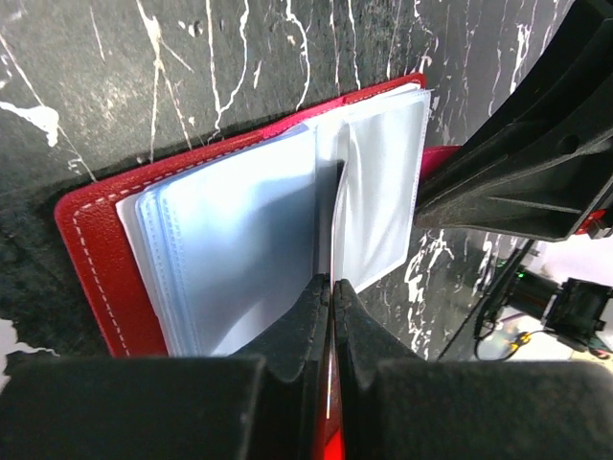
**Question:** What is the distance between the camera and the card holder @ (93, 251)?
**Answer:** Somewhere near 10 cm.

**Question:** Where along the depth axis is the spot at (85, 122), counting from the camera?
**Answer:** Roughly 9 cm from the viewpoint.

**Question:** Has the spot at (316, 57) got more than 6 cm of space between it and the camera? Yes or no?
**Answer:** Yes.

**Question:** So how far away from us is the spot at (230, 181) in this picture?
**Answer:** Around 12 cm.

**Question:** is the spot at (292, 295) closer than 32 cm to the camera
Yes or no?
**Answer:** Yes.

**Question:** Please estimate how far the card holder @ (93, 251) lies from the spot at (292, 295).
**Answer:** I get 8 cm.

**Question:** ok so the spot at (442, 135) and the spot at (61, 409), which one is further away from the camera in this shot
**Answer:** The farther one is the spot at (442, 135).

